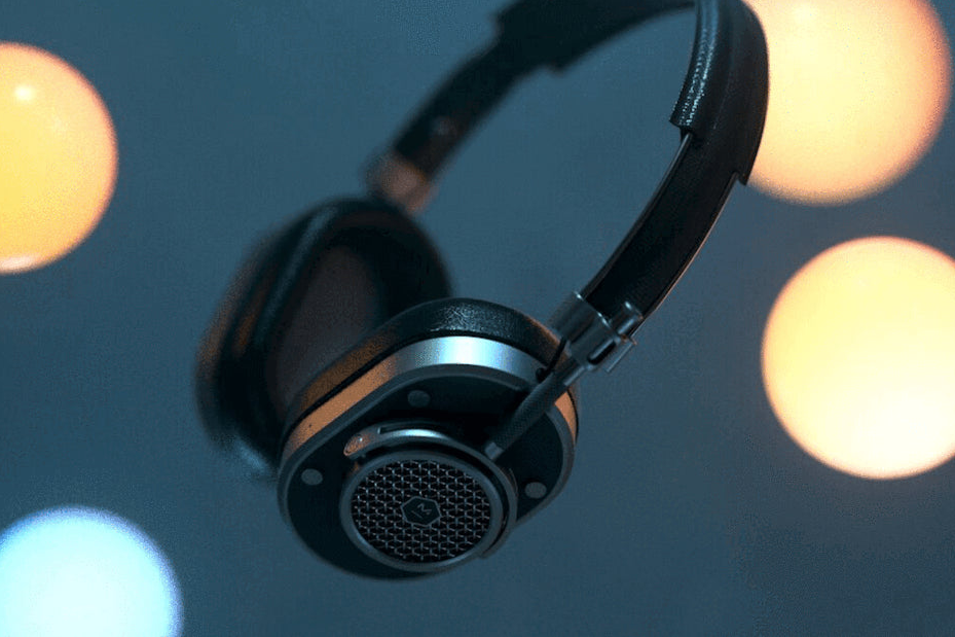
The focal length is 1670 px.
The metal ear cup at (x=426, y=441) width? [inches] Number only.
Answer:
3.3
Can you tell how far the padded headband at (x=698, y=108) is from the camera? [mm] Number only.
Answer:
427
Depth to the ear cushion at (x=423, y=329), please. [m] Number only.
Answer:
0.436
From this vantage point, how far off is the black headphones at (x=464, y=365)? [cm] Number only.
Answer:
42.3
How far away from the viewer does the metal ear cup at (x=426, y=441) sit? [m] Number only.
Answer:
0.424
